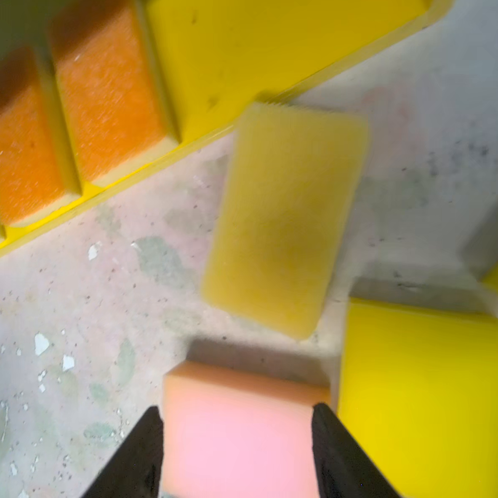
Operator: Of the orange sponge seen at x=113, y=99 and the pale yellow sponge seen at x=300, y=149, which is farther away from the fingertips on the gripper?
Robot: the orange sponge
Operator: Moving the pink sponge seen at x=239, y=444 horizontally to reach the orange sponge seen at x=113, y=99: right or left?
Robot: left
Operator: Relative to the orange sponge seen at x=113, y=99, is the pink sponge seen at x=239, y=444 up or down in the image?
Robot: down
